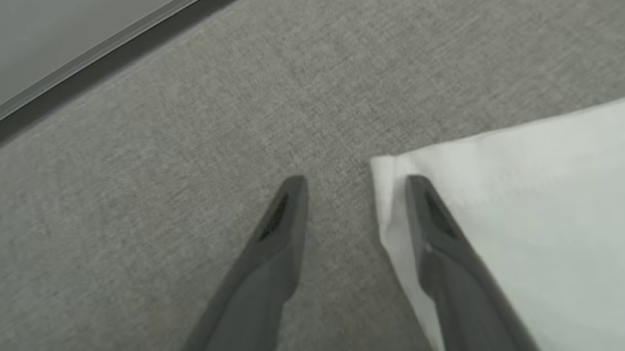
Estimate the real-world distance between the point at (x=430, y=3) and the point at (x=120, y=104).
10.9 centimetres
How far back from the lens is the point at (x=495, y=109)?
10.8 centimetres
What distance separates the point at (x=318, y=172) from the camera?
11.2 centimetres
I'd like the distance from the camera to the point at (x=273, y=149).
11.6 centimetres
Estimate the real-world distance between the point at (x=273, y=149) and the point at (x=424, y=90).
5.1 centimetres
Please compute the straight-line distance between the point at (x=412, y=115) and the point at (x=318, y=172).
3.4 centimetres
How far is the point at (x=424, y=90) from where the picture was taken?
11.3 centimetres
